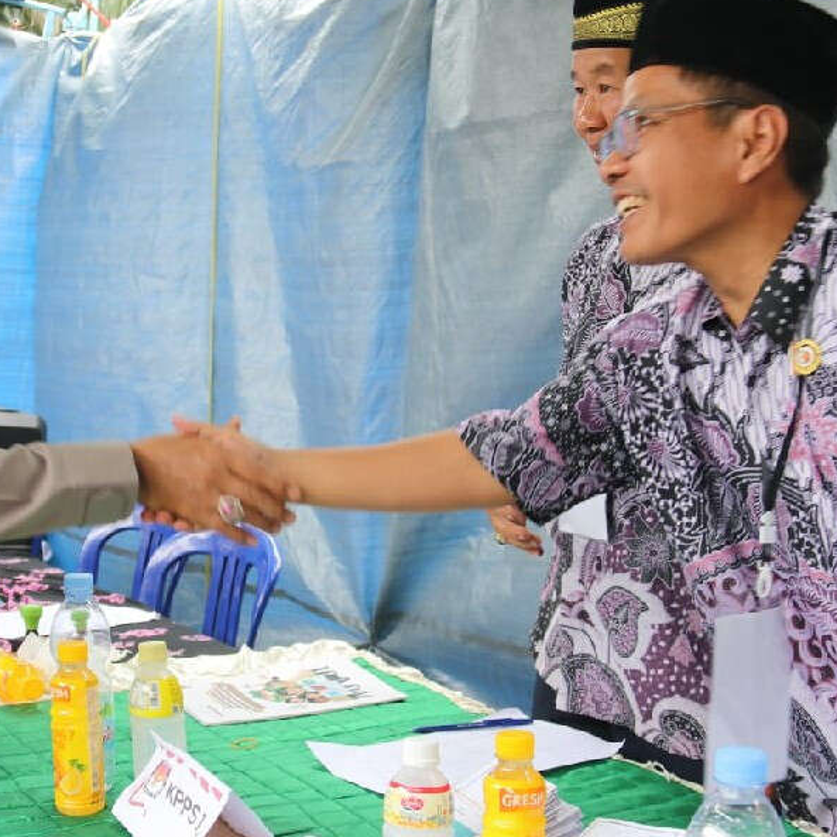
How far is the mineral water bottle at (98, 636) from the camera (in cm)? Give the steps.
Edges: (68, 573), (111, 786)
Actual size ≈ 39.0 cm
Apparent size = √((111 − 68)² + (786 − 573)²) = 217 px
Focal length ≈ 1260 px
Depth = focal length × actual size ÷ apparent size = 1260 × 39.0 ÷ 217 = 226.5 cm
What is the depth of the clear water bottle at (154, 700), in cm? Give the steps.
Edges: (140, 643), (148, 763)
Actual size ≈ 18.1 cm
Apparent size = √((148 − 140)² + (763 − 643)²) = 120 px
Depth = focal length × actual size ÷ apparent size = 1260 × 18.1 ÷ 120 = 190.1 cm
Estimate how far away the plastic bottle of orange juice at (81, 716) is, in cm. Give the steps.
Edges: (72, 638), (81, 816)
Actual size ≈ 24.8 cm
Apparent size = √((81 − 72)² + (816 − 638)²) = 178 px
Depth = focal length × actual size ÷ apparent size = 1260 × 24.8 ÷ 178 = 175.6 cm
